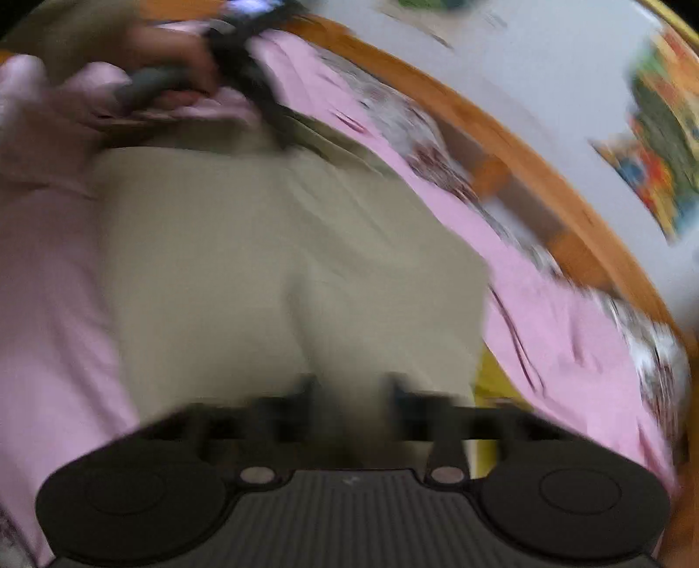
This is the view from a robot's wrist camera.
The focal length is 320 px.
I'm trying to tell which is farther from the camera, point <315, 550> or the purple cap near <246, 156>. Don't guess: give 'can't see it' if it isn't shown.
can't see it
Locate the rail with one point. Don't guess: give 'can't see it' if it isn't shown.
<502, 127>
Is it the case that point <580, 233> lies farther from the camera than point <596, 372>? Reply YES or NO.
YES
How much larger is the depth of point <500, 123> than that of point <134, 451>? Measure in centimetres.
40.0 cm
